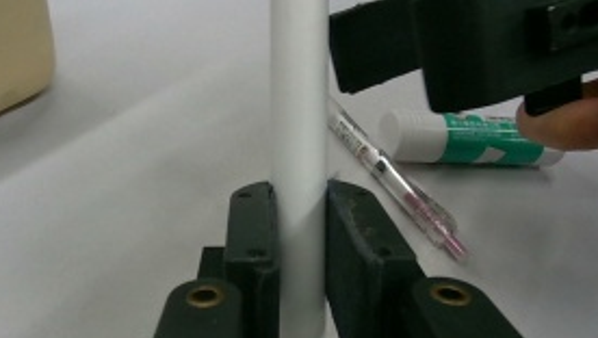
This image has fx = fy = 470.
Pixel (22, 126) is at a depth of 21.3 cm.
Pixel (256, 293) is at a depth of 6.9 cm.
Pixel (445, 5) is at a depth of 9.1 cm.
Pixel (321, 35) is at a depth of 8.9 cm.
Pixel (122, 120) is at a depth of 23.1 cm.
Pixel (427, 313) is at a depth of 6.4 cm.
